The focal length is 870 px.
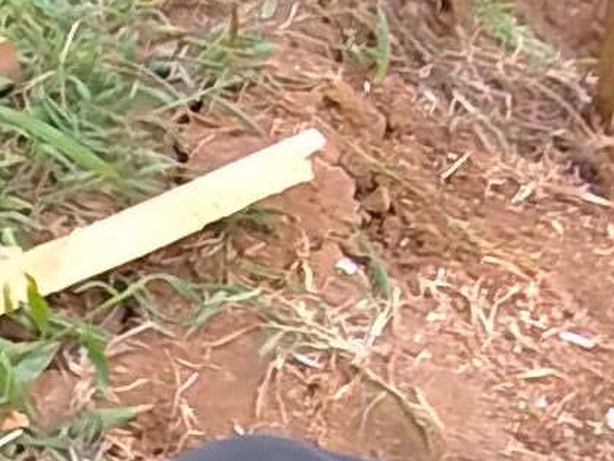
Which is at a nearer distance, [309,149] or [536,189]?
[309,149]

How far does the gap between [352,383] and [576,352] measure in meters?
0.295

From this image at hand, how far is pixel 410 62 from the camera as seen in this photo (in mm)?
1262

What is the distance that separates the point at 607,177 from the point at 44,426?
0.843 meters

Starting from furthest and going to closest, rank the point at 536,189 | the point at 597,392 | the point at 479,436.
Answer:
the point at 536,189, the point at 597,392, the point at 479,436

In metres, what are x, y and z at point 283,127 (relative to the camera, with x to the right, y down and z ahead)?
(-0.028, -0.121, 1.023)

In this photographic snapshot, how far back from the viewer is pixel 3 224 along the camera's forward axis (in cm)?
84.4

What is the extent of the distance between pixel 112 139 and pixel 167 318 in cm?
23.2

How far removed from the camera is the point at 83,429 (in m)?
0.723

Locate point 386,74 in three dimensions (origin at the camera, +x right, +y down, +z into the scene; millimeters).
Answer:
(109, -216, 1211)

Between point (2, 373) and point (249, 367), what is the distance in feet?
0.701

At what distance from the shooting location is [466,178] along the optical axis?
115.5 centimetres

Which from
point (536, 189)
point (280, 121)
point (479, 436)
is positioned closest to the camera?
point (479, 436)

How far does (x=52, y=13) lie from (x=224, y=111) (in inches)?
11.04

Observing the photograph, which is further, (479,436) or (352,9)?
(352,9)

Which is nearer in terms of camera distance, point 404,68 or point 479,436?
point 479,436

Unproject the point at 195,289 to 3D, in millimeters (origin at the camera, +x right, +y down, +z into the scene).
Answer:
(-106, 55, 817)

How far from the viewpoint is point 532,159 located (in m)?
1.223

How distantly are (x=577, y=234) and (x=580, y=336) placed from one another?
20.7cm

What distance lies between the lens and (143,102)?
100.1 centimetres

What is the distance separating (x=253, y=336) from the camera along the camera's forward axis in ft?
2.650

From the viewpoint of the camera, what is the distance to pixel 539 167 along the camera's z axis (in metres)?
1.216

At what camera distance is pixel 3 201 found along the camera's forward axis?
0.853 m
